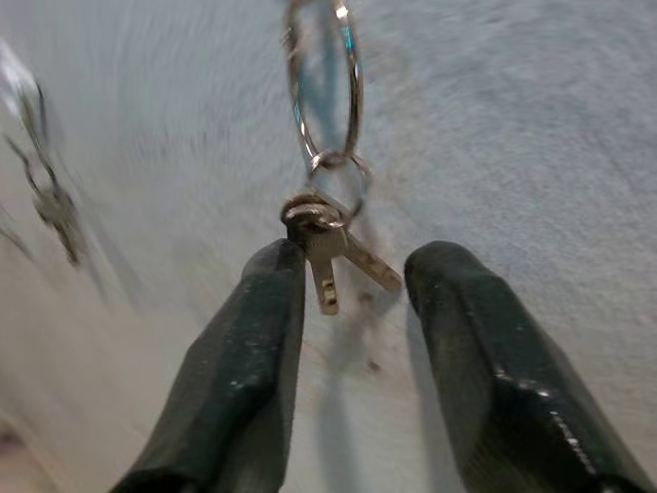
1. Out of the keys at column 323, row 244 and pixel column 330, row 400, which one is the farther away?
pixel column 330, row 400
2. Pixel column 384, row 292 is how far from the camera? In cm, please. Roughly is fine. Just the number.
13
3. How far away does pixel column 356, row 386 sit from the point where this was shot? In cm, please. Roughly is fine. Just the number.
17
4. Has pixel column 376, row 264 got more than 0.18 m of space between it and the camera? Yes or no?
No.
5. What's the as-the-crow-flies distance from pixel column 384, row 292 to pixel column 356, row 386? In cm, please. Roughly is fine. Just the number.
5
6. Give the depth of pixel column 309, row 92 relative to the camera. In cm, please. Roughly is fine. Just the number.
12
